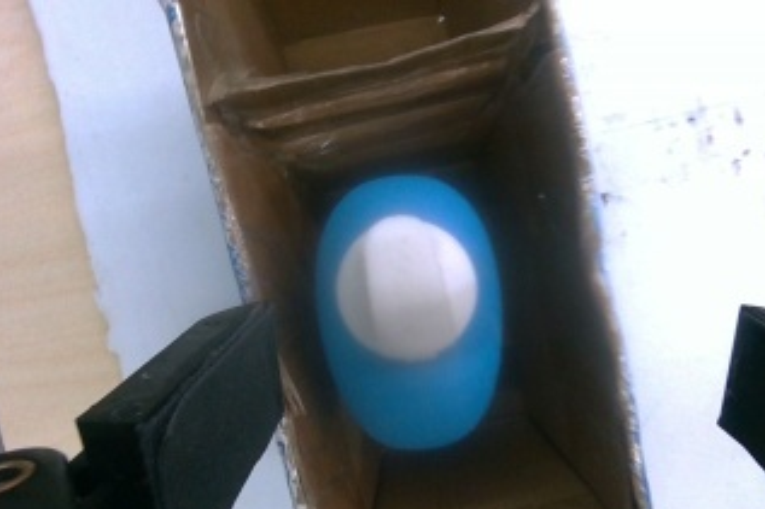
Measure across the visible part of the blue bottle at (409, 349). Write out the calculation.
Real size ≈ 8.0 cm
Opposite edges: (409, 177), (409, 447)
Apparent size = 447 - 177 = 270 px
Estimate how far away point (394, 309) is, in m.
0.119
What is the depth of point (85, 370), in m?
0.315
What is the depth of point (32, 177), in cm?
31.2
